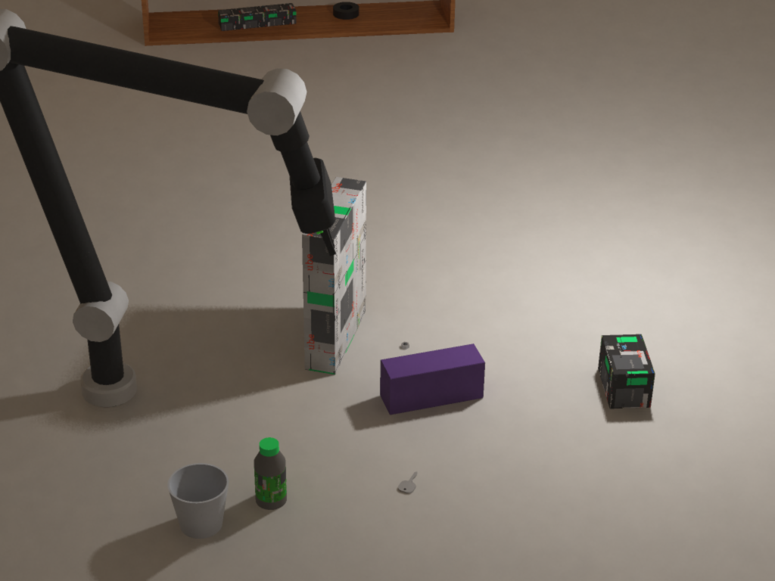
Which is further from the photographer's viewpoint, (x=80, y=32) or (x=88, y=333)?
(x=80, y=32)

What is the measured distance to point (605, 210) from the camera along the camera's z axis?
126.82 inches

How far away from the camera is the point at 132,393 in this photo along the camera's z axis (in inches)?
105.67

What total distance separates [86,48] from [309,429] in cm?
72.7

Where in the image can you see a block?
(431, 378)

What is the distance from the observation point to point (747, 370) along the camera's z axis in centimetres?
277.9

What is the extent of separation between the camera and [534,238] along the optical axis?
3130mm

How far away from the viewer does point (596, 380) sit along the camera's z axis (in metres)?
2.749

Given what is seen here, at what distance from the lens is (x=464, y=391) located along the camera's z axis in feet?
8.803

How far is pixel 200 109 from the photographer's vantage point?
356.7 centimetres

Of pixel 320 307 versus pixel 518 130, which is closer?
pixel 320 307

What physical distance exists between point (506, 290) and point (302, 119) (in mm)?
783

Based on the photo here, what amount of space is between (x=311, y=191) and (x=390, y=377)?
405mm

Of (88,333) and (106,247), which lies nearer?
(88,333)

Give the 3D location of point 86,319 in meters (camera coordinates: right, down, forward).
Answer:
(-0.487, 0.047, 2.580)

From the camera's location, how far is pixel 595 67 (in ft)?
12.349

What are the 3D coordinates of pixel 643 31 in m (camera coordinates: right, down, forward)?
(0.632, -0.640, 3.936)

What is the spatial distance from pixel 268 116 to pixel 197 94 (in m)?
0.111
